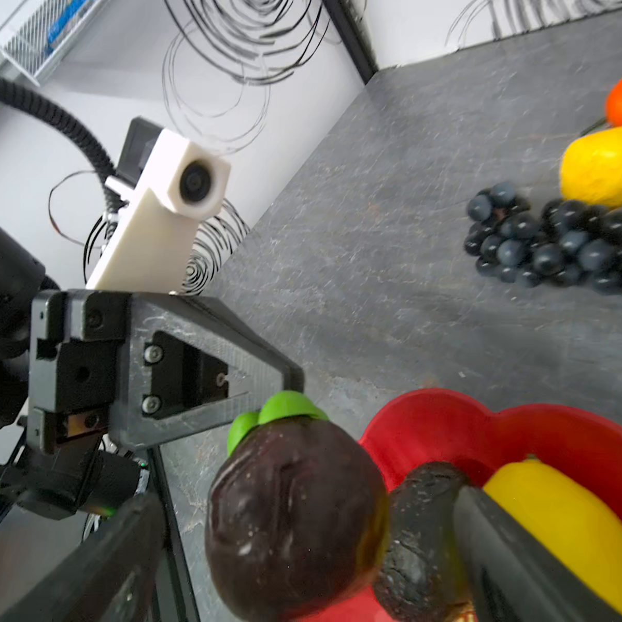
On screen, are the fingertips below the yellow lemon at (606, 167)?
Yes.
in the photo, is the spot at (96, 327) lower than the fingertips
No.
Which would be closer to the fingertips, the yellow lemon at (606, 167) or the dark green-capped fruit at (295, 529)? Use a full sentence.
Of the two candidates, the yellow lemon at (606, 167) and the dark green-capped fruit at (295, 529), the one nearest the TCP is the dark green-capped fruit.
